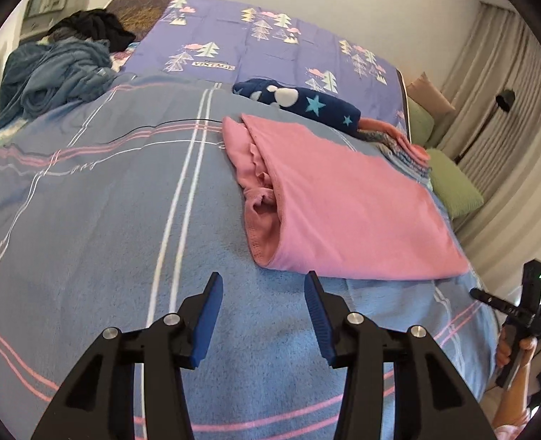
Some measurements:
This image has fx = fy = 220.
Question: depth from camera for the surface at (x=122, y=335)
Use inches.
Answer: about 2.5 in

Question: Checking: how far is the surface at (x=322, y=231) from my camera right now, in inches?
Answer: about 7.4 in

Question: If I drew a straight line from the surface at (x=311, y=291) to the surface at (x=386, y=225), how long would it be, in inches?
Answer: about 7.8 in

